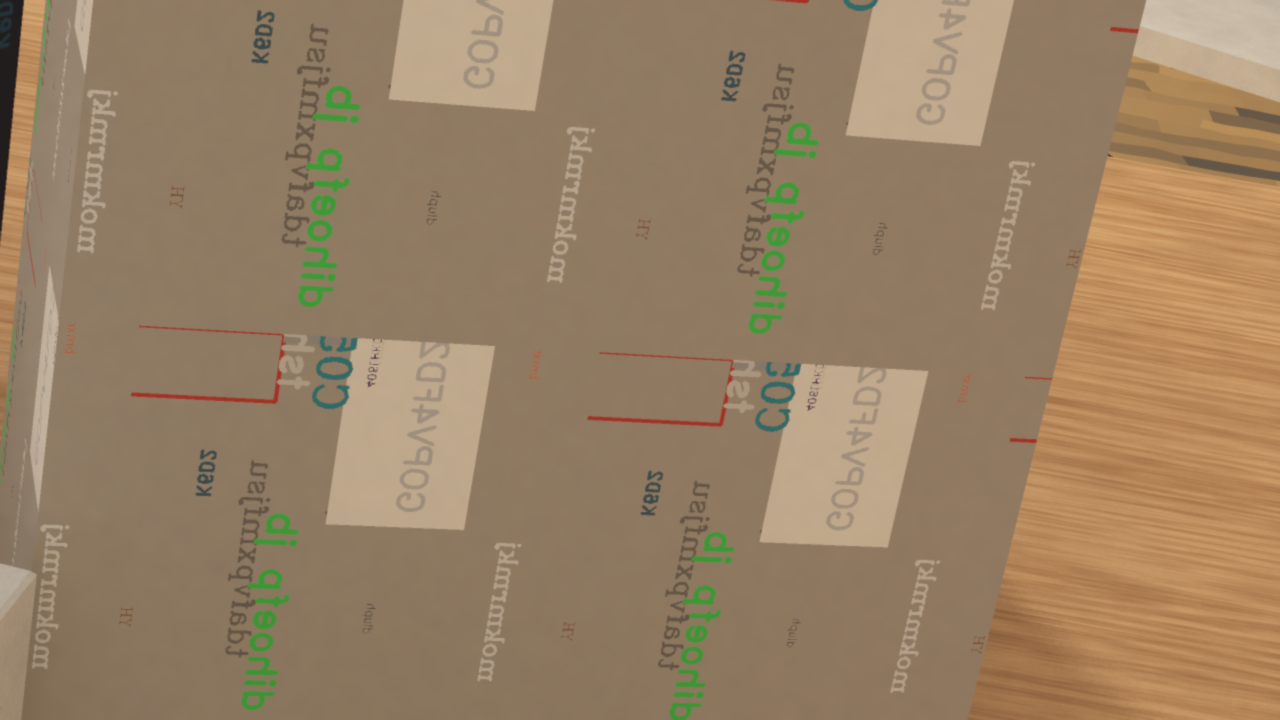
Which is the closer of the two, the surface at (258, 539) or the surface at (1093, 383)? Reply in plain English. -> Should be the surface at (258, 539).
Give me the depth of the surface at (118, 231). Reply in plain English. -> Roughly 17.7 inches.
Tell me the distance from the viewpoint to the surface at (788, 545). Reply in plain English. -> That's 19.6 inches.
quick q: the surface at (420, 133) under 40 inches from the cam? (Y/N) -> Y
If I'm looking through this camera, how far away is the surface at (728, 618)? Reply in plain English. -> That's 19.8 inches.
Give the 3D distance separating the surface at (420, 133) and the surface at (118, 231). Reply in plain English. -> Around 1.7 inches.
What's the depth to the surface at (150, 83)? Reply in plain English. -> Estimated at 17.4 inches.
